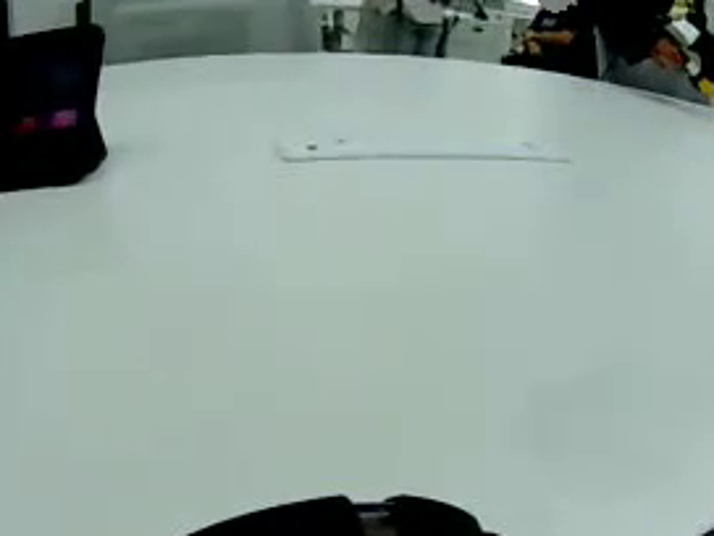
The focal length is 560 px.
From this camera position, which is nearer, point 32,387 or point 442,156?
point 32,387

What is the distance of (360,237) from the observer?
0.346 meters

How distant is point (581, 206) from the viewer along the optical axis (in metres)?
0.441

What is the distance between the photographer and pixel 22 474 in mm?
167

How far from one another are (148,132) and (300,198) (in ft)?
0.769

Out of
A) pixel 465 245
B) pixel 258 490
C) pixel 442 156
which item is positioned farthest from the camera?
pixel 442 156

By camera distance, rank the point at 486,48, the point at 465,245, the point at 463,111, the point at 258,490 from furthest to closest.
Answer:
the point at 486,48, the point at 463,111, the point at 465,245, the point at 258,490

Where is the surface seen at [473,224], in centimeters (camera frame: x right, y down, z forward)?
(8.1, -3.1, 38.1)

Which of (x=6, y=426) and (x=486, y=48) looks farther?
(x=486, y=48)

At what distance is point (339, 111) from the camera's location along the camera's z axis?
62.7 centimetres

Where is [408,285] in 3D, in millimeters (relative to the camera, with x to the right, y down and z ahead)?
(28, 9, 302)

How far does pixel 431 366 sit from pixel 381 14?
2692mm

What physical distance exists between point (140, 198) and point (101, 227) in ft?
0.168

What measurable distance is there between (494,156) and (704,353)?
1.006ft

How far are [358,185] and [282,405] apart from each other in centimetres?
24.6

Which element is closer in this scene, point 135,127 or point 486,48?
point 135,127

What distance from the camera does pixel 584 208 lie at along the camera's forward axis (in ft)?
1.433

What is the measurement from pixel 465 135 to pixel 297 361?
419mm

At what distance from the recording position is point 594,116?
0.794 meters

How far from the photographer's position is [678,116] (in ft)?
3.267

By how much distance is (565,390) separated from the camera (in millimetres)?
236

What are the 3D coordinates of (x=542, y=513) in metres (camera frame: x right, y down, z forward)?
(0.067, 0.086, 0.176)

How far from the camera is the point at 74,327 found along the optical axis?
0.807 ft
